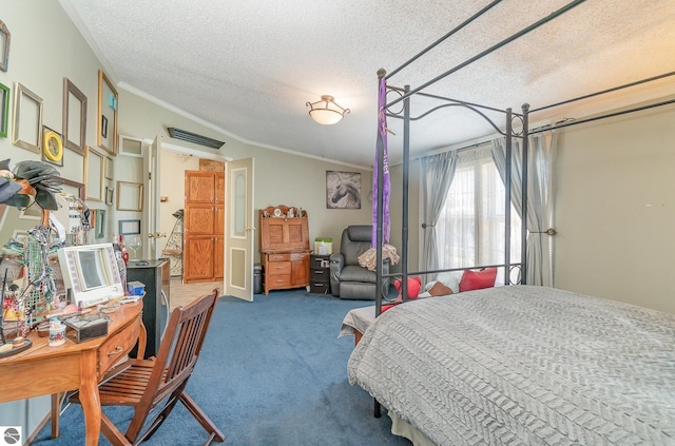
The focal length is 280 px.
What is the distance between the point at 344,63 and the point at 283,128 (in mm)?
1979

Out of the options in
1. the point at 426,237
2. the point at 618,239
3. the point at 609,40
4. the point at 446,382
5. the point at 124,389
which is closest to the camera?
the point at 446,382

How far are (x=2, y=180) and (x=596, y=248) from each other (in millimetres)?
3810

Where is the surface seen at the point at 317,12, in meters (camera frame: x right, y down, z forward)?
(-0.12, -1.29, 1.73)

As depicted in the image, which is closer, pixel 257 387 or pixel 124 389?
pixel 124 389

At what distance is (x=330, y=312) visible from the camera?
382 centimetres

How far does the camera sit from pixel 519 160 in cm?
306

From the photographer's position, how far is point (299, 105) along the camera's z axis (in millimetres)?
3174

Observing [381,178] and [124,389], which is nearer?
[124,389]

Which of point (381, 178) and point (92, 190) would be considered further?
point (92, 190)

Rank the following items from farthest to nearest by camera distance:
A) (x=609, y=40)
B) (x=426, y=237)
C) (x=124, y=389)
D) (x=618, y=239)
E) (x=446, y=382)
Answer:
(x=426, y=237) > (x=618, y=239) > (x=609, y=40) > (x=124, y=389) > (x=446, y=382)

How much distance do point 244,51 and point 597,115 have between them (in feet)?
10.2

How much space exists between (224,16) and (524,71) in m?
2.15

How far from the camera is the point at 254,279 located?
4680 mm

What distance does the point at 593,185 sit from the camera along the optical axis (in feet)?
8.38

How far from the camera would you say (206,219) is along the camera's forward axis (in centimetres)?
570

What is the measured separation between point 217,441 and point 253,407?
1.03 feet

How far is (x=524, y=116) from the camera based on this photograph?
7.56 ft

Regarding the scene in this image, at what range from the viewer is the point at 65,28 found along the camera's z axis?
6.37 feet

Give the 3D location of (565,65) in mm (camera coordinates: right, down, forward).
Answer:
(1605, -1105, 1988)

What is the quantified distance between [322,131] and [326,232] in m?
2.19

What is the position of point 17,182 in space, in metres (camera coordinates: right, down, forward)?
(-1.18, -0.15, 1.05)

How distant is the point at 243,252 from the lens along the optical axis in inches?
172
